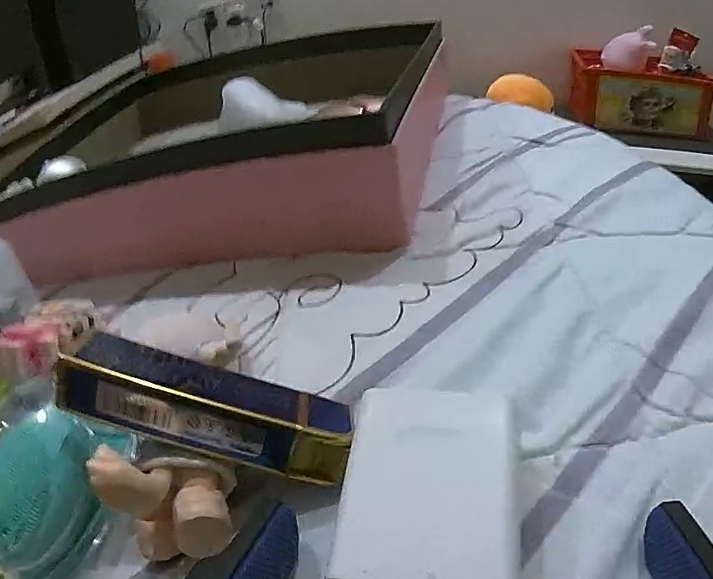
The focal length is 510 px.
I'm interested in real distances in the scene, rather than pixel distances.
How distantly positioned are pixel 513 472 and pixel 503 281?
3.47 inches

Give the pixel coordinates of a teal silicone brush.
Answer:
[32,493]

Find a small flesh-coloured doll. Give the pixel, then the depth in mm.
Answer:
(173, 497), 113 mm

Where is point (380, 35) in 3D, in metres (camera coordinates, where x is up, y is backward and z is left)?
(0.195, -0.357, -0.009)

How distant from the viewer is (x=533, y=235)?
0.193 metres

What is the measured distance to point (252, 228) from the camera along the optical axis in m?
0.211

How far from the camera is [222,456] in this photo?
0.116m

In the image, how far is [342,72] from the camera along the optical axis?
37.5 centimetres

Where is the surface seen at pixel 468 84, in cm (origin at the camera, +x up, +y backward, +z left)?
(53.8, -122.8, -26.3)

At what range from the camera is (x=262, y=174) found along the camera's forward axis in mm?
195

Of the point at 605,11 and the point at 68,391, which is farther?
the point at 605,11

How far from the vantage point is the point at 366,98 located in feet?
1.233

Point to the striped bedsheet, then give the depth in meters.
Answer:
[643, 320], 0.145 meters

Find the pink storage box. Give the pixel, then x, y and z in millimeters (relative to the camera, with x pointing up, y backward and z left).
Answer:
[247,194], at (39, -201, 45)

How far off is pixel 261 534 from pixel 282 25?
1.364 metres

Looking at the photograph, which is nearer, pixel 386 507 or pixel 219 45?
pixel 386 507

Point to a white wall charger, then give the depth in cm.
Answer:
(428, 497), 9.6 cm

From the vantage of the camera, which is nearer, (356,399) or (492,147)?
(356,399)

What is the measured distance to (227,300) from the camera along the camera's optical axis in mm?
198

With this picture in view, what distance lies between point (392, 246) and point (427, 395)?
0.096 m

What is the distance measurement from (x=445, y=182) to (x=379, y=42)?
18.4 cm

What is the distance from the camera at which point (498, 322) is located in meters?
0.158
